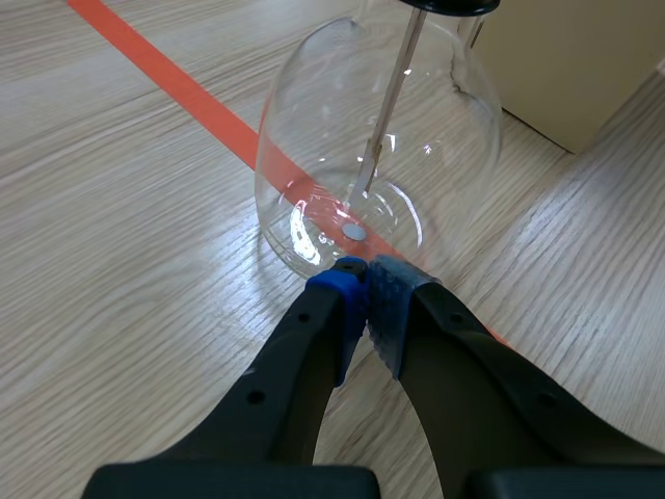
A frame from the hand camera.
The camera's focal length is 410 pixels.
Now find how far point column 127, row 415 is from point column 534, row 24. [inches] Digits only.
11.3

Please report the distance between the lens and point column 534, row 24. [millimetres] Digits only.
237

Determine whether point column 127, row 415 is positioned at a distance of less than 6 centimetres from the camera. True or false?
false

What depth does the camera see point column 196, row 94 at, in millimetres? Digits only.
244

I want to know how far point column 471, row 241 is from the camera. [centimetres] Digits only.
21.3

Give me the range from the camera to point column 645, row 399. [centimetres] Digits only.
17.9

